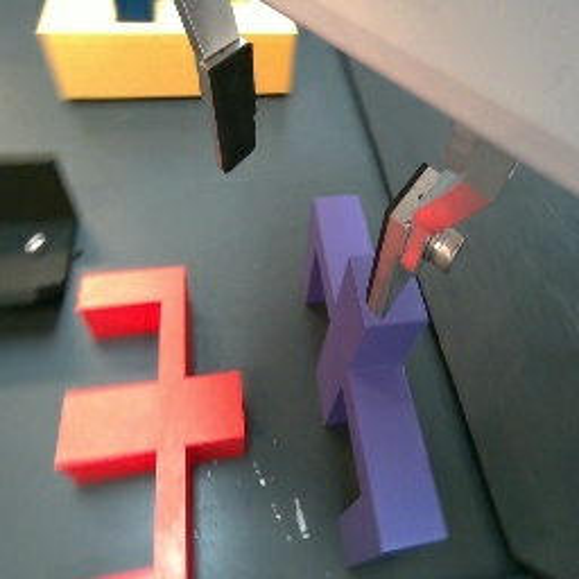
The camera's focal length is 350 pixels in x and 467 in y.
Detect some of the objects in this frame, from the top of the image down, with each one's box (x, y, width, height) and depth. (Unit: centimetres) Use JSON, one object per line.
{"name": "yellow block", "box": [36, 0, 260, 100], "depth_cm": 32.9}
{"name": "purple plastic block", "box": [305, 197, 143, 368], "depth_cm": 17.9}
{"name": "red plastic block", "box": [54, 267, 190, 312], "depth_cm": 19.7}

